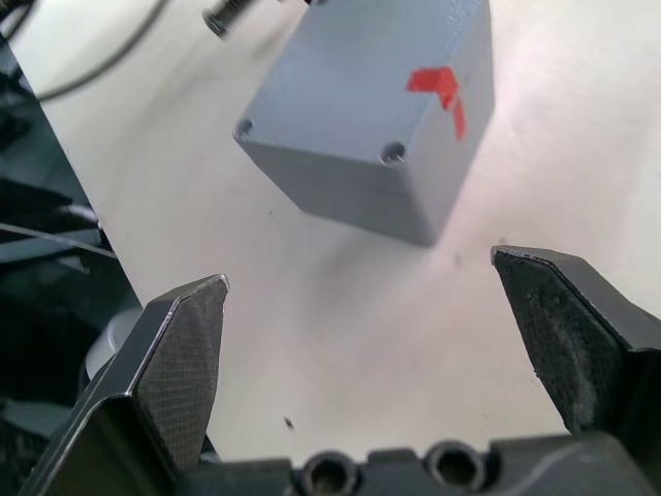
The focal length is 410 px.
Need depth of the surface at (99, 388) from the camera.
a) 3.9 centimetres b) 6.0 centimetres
b)

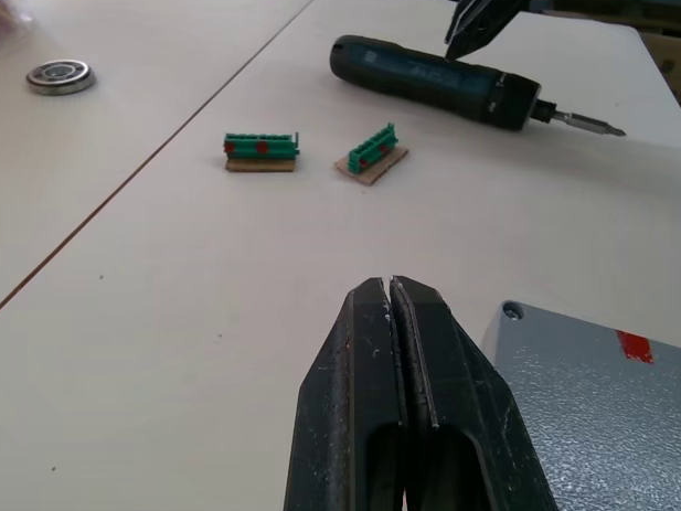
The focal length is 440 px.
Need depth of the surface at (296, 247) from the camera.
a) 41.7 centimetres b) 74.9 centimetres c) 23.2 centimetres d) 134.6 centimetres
c)

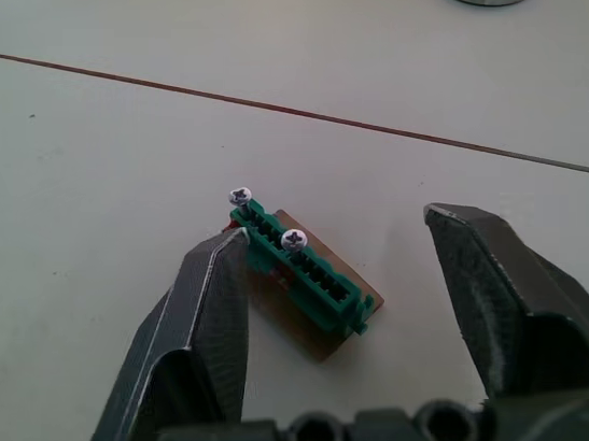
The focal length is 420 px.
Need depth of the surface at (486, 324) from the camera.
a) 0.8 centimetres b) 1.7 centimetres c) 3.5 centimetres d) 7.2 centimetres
d)

